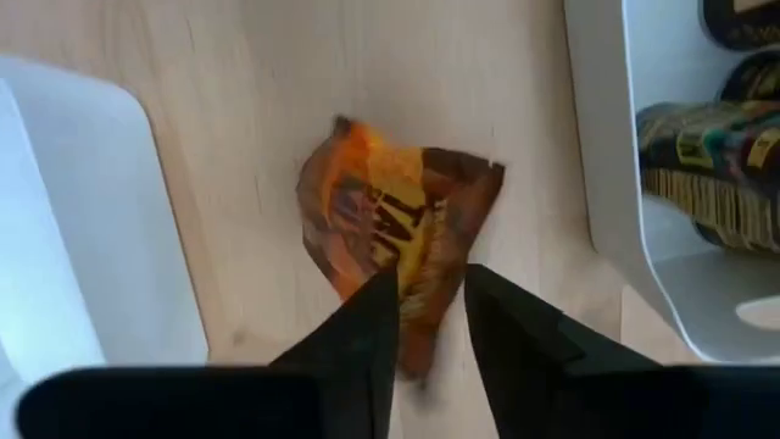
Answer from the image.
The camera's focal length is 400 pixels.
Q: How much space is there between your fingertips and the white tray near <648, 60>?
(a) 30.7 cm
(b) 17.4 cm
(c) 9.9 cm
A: (b)
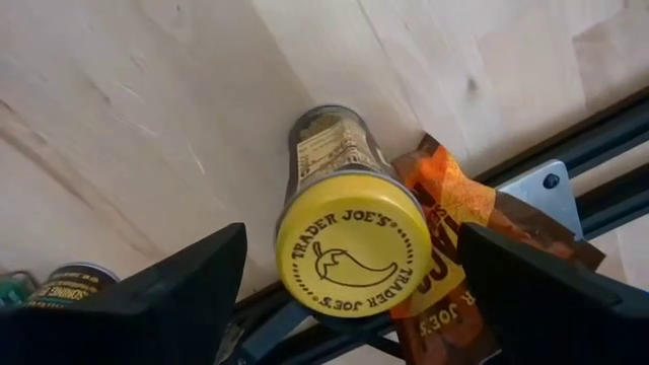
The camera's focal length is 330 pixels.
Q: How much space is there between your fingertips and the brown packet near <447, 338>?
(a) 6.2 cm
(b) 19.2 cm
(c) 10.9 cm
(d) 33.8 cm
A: (a)
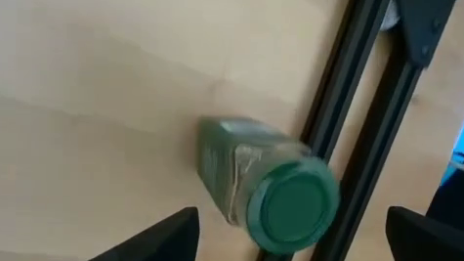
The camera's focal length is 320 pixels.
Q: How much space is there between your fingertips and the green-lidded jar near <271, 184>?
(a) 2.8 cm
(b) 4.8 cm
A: (a)
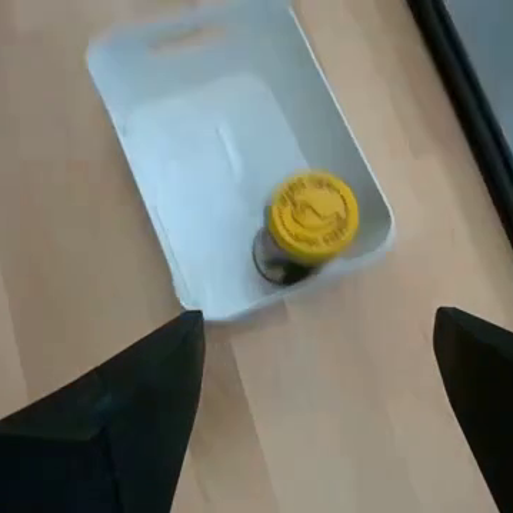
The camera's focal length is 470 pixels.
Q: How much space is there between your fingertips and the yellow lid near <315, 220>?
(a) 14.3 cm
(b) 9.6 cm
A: (a)
